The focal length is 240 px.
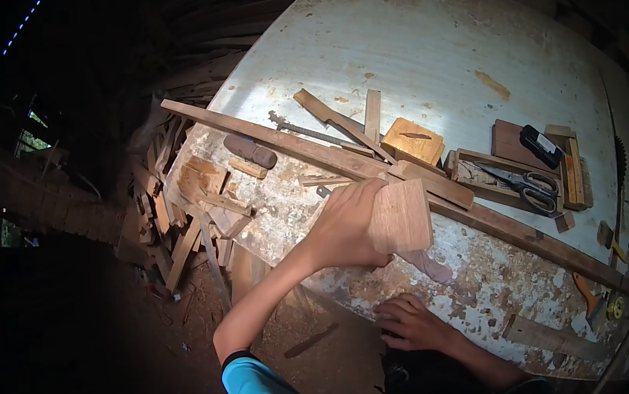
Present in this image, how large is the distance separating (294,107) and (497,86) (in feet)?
1.797

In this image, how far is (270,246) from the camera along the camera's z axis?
51.0 centimetres

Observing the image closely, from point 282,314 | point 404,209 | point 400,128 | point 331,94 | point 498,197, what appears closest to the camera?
point 404,209

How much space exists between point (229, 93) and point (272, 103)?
199 millimetres

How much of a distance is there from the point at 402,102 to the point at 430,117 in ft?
0.244

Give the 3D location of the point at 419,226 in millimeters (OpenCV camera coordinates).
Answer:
(130, 37, 280)

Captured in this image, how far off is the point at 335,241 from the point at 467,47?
2.226 feet

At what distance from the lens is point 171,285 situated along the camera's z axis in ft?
4.722

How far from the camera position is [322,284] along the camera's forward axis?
453mm

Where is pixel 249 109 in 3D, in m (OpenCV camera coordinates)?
(-0.193, -0.250, 0.652)

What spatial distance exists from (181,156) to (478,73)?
35.22 inches

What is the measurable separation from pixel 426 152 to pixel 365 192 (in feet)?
0.665

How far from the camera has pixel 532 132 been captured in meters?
0.340

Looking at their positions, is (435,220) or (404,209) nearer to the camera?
(404,209)

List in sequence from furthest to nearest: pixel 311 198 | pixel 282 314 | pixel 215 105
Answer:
pixel 282 314
pixel 215 105
pixel 311 198

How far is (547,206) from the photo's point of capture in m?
0.284

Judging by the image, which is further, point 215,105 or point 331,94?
point 215,105

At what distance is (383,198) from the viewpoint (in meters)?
0.310

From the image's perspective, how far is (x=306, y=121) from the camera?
0.570 meters

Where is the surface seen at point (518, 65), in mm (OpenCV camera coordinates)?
(600, -397, 449)

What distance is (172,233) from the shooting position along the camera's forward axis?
5.592ft

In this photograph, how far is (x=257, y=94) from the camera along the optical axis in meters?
0.659
